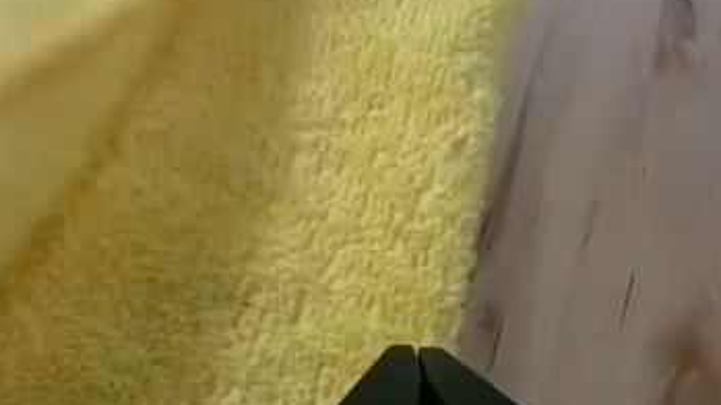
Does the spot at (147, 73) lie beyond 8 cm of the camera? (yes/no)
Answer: yes
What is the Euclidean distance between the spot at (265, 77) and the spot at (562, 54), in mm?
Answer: 88 mm
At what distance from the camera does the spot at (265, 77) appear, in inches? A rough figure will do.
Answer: 5 in
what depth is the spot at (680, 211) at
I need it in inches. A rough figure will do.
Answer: 7 in
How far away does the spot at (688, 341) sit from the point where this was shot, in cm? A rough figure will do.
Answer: 15 cm
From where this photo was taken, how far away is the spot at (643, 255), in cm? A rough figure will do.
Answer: 16 cm
